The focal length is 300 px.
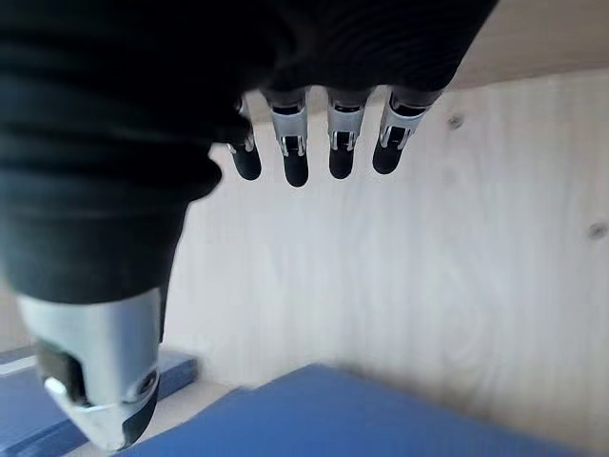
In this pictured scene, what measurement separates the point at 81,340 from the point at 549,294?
1.274 ft

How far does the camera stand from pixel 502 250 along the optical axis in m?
0.315

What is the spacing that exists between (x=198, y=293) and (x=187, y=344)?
0.084m

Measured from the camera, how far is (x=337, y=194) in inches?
14.89

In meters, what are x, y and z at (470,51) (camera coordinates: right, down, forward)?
(0.142, -0.151, 0.235)

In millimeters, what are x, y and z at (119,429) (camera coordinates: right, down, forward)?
(-44, 48, 77)

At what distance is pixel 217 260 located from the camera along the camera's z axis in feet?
1.470

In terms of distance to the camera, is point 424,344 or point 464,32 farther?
point 424,344

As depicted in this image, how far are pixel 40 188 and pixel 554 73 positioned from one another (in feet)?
1.320

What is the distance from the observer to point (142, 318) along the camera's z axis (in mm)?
67

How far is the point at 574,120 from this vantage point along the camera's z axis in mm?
285

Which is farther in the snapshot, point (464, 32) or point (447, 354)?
point (447, 354)

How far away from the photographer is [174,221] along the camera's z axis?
0.063 m

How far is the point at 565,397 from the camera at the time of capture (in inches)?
11.53

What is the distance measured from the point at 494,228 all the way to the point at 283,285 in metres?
0.253

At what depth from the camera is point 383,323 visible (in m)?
0.357

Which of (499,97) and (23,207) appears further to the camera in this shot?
(499,97)
